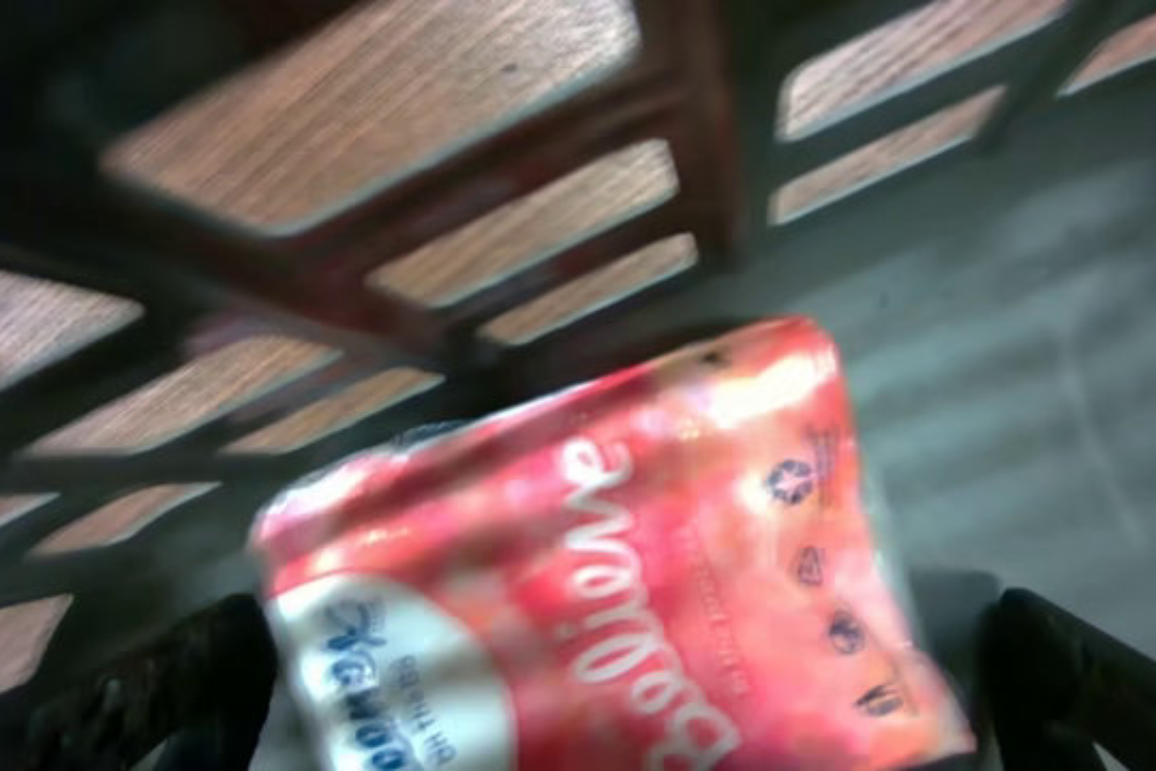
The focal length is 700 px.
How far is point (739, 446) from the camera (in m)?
0.076
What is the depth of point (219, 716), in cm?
8.2
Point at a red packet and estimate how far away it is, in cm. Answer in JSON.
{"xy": [579, 592], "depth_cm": 7.8}
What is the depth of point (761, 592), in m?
0.076
